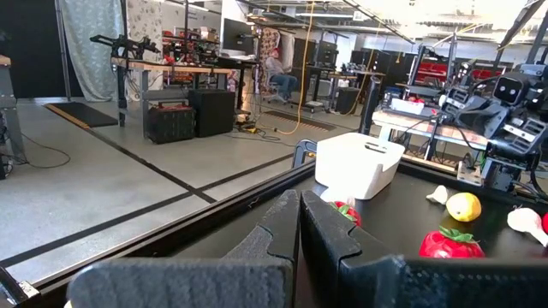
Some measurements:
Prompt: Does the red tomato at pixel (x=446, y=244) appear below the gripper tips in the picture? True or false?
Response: true

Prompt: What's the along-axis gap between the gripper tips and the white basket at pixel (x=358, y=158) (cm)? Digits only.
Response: 39.5

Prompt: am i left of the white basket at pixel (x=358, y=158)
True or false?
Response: true

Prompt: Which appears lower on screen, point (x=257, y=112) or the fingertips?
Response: the fingertips

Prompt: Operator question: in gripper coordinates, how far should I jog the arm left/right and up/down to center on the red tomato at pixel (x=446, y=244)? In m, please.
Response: 0.192 right; 0.154 down

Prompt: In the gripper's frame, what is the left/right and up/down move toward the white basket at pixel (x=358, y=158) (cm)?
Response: 14.4 right; 12.8 down

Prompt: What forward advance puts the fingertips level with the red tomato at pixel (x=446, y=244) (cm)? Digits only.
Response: 17.5

